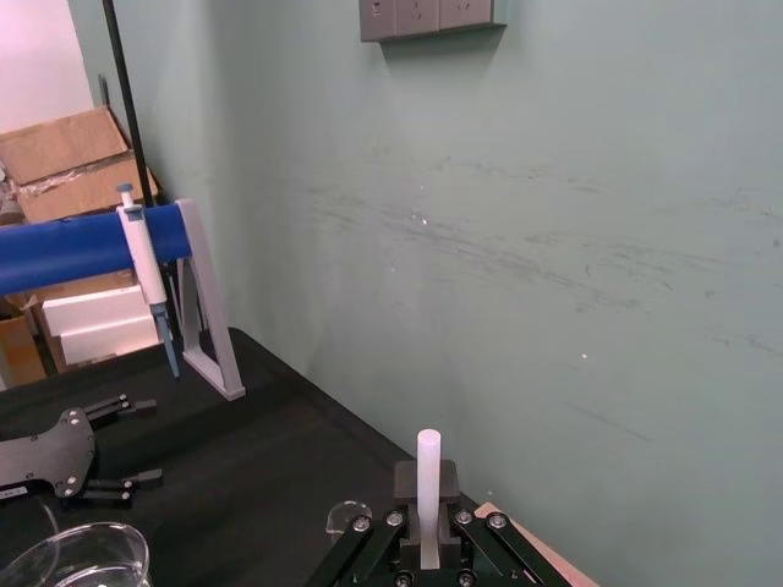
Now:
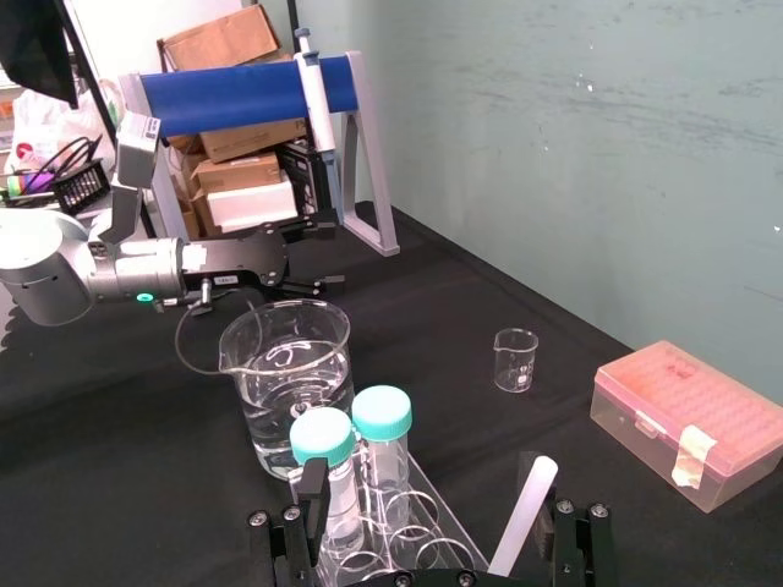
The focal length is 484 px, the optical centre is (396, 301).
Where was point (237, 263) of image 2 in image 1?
[27, 471]
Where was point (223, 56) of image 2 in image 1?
[63, 156]
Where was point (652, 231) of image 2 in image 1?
[490, 352]
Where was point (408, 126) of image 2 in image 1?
[265, 236]
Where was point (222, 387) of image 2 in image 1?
out of view
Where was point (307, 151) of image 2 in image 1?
hidden
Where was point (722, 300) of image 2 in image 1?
[553, 415]
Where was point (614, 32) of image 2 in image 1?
[439, 178]
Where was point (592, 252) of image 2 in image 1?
[442, 367]
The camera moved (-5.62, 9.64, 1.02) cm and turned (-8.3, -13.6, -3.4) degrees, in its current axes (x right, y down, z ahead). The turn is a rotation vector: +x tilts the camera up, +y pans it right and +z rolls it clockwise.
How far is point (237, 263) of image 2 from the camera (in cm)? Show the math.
In image 1: (27, 471)
Lens distortion: small
Corrected for the turn = (27, 471) rotated by (8.3, 13.6, 3.4) degrees = (186, 363)
Shift in y = 363 - 263 = 100 px
Pixels from centre = 363 - 301 = 62 px
Depth = (focal length * move down - pixels from centre * move ahead) / shift = (484 * 9.64 - 62 * 1.02) / 100 = (4665.76 - 63.24) / 100 = 4602.52 / 100 = 46.0 cm
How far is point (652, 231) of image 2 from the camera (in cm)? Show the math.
In image 1: (490, 352)
Lens distortion: small
Corrected for the turn = (490, 352) rotated by (8.3, 13.6, 3.4) degrees = (615, 292)
Shift in y = 292 - 231 = 61 px
Pixels from centre = 292 - 301 = -9 px
Depth = (focal length * move down - pixels from centre * move ahead) / shift = (484 * 9.64 - (-9) * 1.02) / 61 = (4665.76 - (-9.18)) / 61 = 4674.94 / 61 = 76.6 cm
